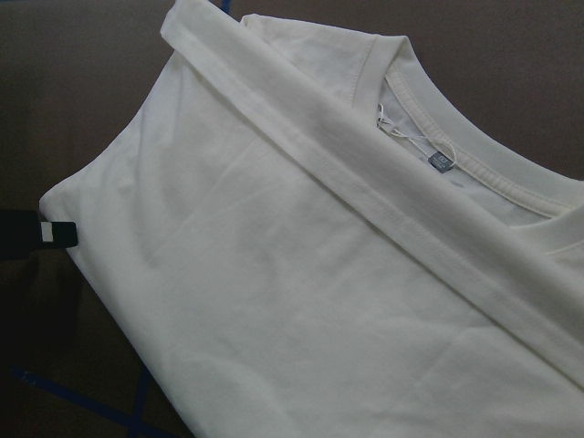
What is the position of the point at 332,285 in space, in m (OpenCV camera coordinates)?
(0.029, 0.049, 0.308)

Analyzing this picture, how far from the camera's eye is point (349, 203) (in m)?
0.310

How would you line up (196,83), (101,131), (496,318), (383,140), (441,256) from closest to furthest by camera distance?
(496,318) < (441,256) < (383,140) < (196,83) < (101,131)

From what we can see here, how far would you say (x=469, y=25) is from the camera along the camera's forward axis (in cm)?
30.0

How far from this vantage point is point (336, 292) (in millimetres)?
305

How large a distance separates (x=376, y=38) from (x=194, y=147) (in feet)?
0.562

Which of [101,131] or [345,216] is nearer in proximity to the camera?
[345,216]

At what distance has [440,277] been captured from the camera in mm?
282

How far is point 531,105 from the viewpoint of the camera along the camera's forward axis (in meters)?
0.280

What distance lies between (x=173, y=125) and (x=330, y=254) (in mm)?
182

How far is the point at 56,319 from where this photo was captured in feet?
1.259

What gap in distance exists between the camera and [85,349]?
36.8cm

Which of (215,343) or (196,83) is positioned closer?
(215,343)

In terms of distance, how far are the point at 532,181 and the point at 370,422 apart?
7.27 inches

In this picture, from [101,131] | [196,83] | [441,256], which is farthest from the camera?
[101,131]

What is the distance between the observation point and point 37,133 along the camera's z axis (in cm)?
43.8

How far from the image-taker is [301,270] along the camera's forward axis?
0.317 meters

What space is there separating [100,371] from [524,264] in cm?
33.6

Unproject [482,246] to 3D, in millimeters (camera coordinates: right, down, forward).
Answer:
(120, 19, 269)

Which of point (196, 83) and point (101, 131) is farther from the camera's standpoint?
point (101, 131)

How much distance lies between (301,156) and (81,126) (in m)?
0.238

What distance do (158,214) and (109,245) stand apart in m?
0.051

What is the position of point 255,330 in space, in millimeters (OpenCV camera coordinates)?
(-27, 82, 307)
